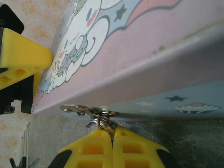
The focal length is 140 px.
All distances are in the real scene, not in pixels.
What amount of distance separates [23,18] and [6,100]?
19.80 inches

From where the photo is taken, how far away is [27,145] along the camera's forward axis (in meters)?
0.472

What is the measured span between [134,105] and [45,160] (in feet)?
0.978

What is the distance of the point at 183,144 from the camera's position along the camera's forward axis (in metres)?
0.084

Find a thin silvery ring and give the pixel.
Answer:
(104, 123)

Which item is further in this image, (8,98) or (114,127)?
(8,98)

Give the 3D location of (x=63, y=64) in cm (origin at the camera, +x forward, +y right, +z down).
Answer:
(8.8, -3.3, -1.2)

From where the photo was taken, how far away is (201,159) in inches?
2.94

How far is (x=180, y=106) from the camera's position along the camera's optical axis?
0.064 m

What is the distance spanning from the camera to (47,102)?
0.091m

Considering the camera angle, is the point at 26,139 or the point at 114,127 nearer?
the point at 114,127

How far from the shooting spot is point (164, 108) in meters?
0.068

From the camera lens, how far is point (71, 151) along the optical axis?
63 millimetres

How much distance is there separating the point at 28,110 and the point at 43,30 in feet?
1.675

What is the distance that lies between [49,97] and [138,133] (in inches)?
2.97

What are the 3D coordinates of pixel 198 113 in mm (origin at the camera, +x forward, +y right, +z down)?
(72, 45, 16)

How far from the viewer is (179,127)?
89mm

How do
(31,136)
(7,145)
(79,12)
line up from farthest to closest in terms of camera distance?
1. (7,145)
2. (31,136)
3. (79,12)
